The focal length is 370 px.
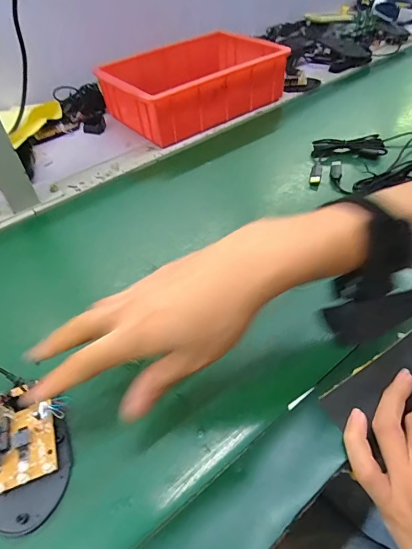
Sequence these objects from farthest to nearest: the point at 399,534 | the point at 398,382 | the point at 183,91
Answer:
the point at 183,91 > the point at 398,382 > the point at 399,534

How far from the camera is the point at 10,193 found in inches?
18.35

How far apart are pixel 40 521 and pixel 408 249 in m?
0.304

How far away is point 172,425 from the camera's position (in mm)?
293

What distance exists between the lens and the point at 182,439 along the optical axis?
0.287 metres

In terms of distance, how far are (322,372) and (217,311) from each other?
13.7 centimetres

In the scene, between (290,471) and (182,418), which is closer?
(290,471)

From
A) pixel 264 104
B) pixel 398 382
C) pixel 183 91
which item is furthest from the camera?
pixel 264 104

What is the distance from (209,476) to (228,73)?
0.549 metres

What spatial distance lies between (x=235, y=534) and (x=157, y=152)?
0.505 meters

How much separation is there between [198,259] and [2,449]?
0.667 ft

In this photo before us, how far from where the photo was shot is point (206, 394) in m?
0.305

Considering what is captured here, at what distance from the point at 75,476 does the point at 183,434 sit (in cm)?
8.4

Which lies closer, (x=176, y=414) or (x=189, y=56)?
(x=176, y=414)

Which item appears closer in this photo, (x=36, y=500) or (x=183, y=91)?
(x=36, y=500)

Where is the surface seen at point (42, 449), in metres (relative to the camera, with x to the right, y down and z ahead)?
(-0.123, 0.131, 0.275)

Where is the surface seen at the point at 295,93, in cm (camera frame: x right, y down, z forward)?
(17.0, -34.3, 69.4)

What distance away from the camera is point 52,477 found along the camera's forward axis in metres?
0.266

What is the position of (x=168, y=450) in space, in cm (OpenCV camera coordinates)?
(-2.9, 13.6, 28.3)

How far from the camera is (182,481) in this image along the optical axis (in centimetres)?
27.0

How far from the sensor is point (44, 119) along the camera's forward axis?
0.611m

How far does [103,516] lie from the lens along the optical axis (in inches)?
10.05

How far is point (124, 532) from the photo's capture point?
0.818ft
